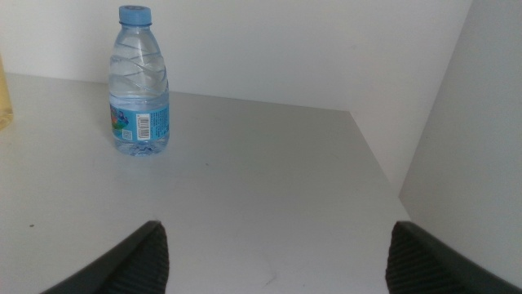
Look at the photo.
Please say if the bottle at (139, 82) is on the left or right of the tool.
left
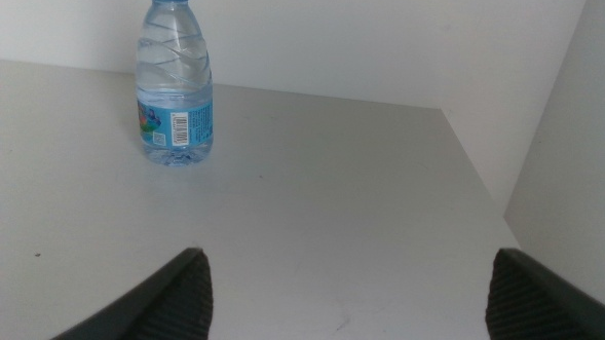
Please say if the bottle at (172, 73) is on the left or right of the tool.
left
